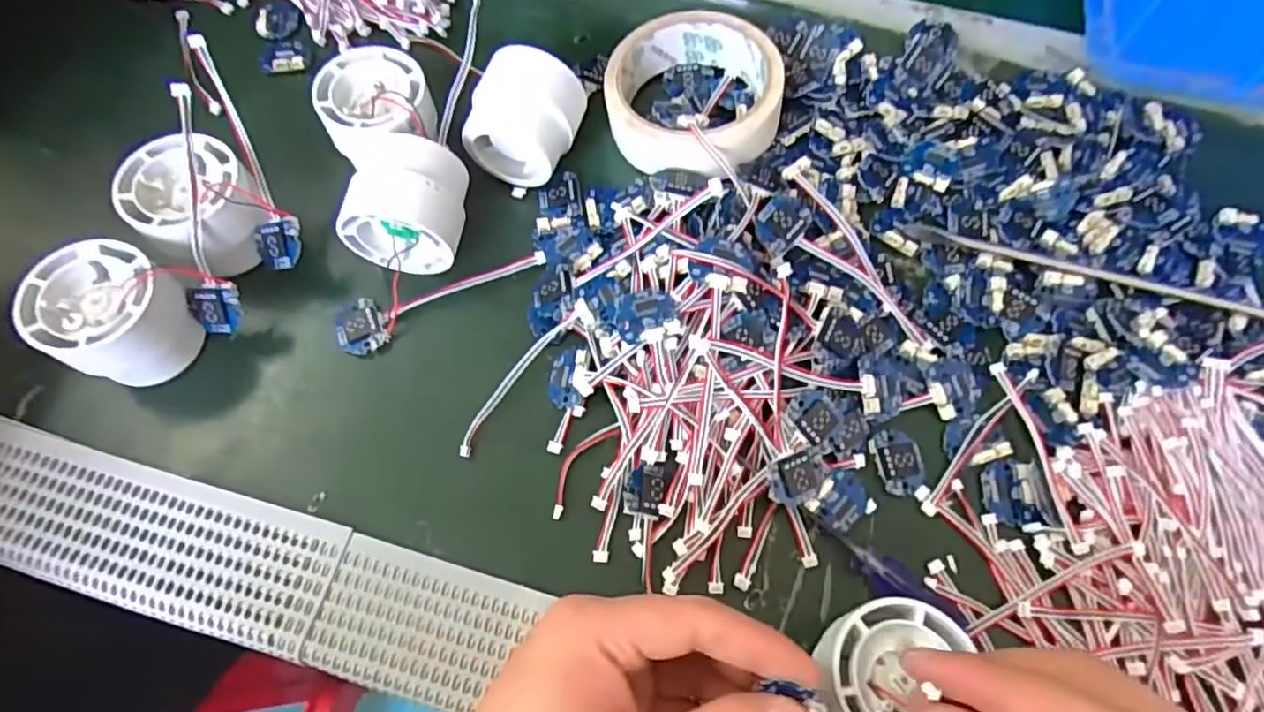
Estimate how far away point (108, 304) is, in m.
0.28
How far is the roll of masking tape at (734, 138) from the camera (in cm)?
36.1
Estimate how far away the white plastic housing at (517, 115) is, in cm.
35.1
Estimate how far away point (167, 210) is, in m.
0.30
